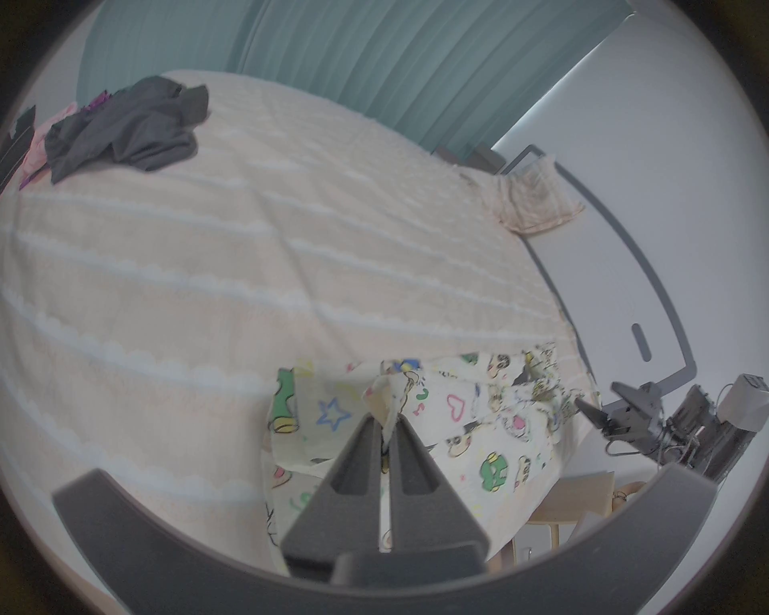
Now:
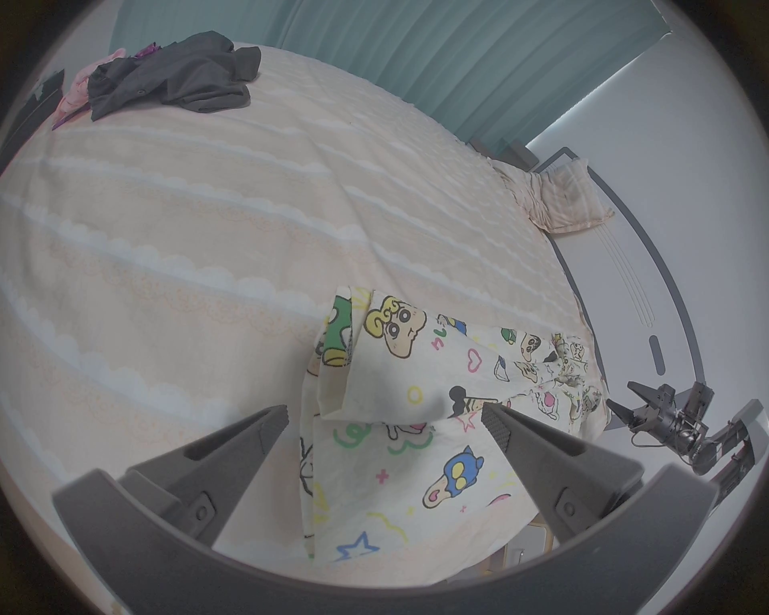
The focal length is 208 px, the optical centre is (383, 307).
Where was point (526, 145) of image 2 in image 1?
[492, 148]
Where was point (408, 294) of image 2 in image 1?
[355, 350]
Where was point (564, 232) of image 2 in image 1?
[536, 231]
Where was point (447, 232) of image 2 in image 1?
[403, 267]
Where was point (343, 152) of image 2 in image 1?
[289, 197]
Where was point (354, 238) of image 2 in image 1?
[298, 303]
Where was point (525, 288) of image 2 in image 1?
[494, 305]
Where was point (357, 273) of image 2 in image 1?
[303, 341]
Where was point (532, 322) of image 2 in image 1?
[502, 339]
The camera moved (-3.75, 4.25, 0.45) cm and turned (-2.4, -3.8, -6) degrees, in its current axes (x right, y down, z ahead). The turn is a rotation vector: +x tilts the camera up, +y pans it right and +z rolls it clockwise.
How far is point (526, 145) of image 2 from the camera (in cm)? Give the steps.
In image 1: (492, 148)
Lens distortion: too large to triangulate
Depth by eye ≈ 109.1 cm
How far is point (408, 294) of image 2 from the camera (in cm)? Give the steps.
In image 1: (355, 350)
Lens distortion: small
Without the rotation = (355, 350) rotated by (2.4, 3.8, 6) degrees = (365, 338)
Shift in y = 338 - 294 = 44 px
Pixels from centre = 338 - 307 = 31 px
Depth = (focal length × move down - pixels from centre × move ahead) / shift = (208 × 4.25 - 31 × 0.45) / 44 = (884 - 13.95) / 44 = 870.05 / 44 = 19.8 cm
